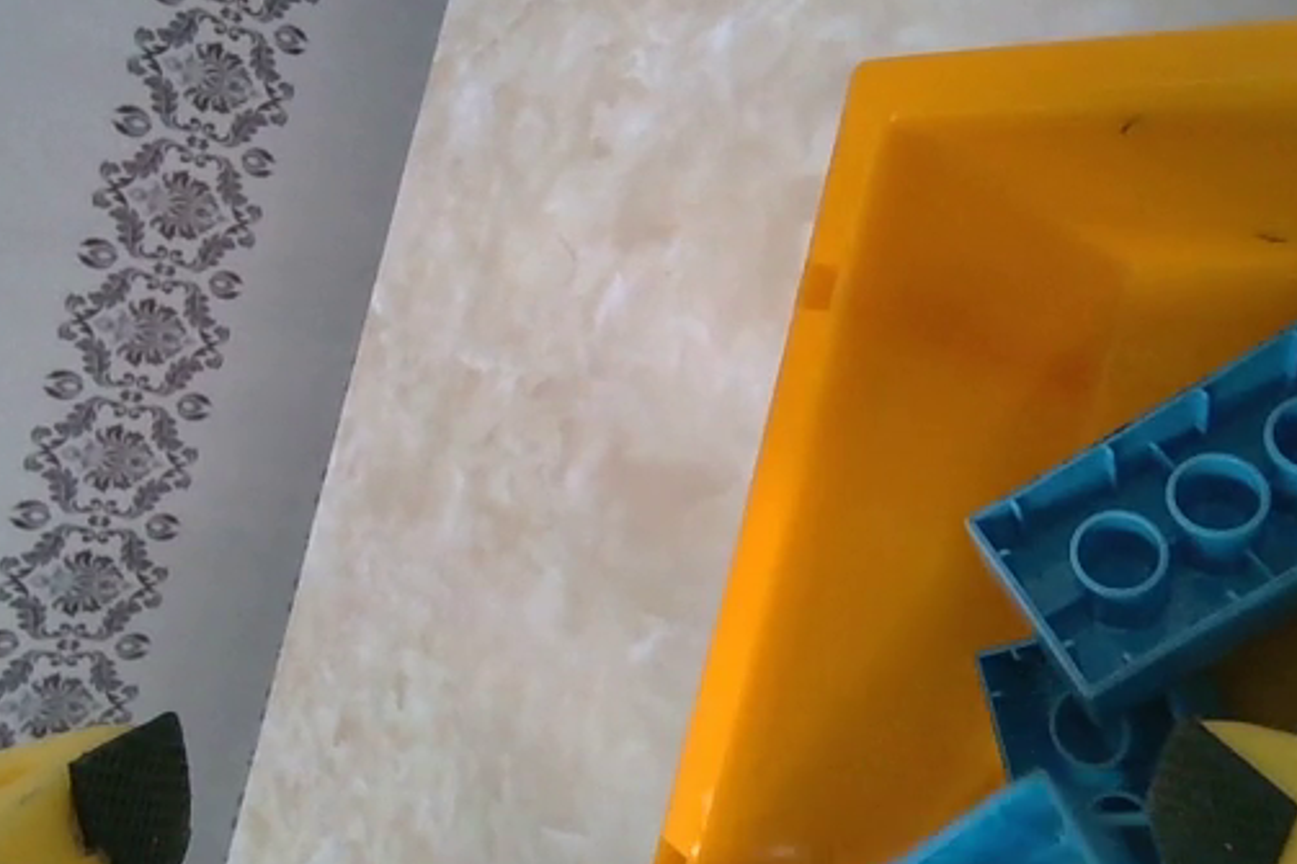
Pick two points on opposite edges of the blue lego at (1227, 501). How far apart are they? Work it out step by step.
Real size ≈ 3.3 cm
Opposite edges: (1168, 401), (1291, 609)
Apparent size = √((1291 − 1168)² + (609 − 401)²) = 242 px
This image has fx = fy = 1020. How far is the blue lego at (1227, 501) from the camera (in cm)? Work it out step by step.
Depth = focal length × real size / apparent size = 1020 × 3.3 / 242 = 13.9 cm
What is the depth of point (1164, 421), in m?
0.149
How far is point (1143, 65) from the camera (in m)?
0.120
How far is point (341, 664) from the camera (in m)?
0.410
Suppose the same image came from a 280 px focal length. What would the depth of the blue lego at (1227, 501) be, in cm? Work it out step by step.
Depth = focal length × real size / apparent size = 280 × 3.3 / 242 = 3.8 cm
